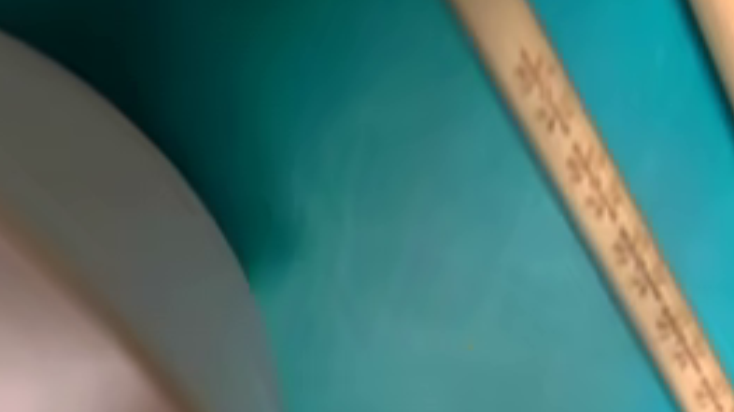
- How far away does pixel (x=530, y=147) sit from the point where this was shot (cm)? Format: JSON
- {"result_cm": 10.8}
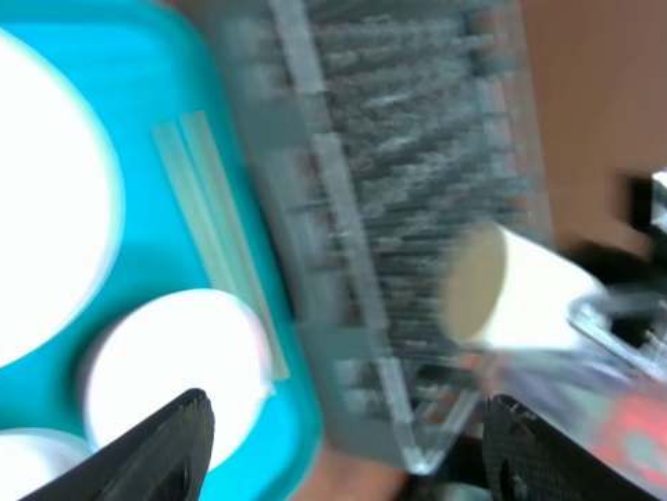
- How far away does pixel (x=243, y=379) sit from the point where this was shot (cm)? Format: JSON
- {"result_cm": 34.0}
